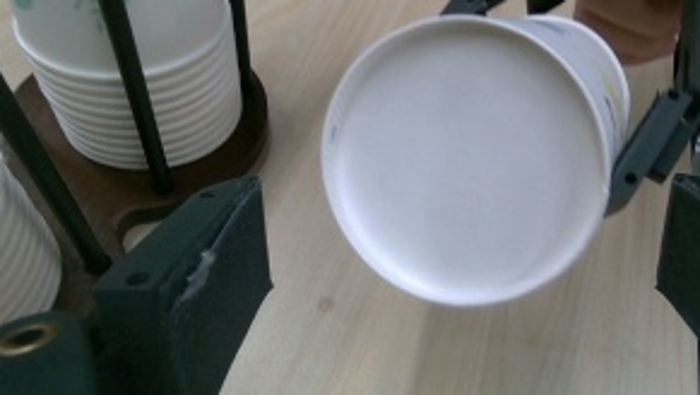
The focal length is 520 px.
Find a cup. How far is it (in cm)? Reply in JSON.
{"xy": [475, 131], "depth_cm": 9.3}
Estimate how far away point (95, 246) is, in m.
0.176
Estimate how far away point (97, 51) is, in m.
0.166
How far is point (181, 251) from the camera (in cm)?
7.1
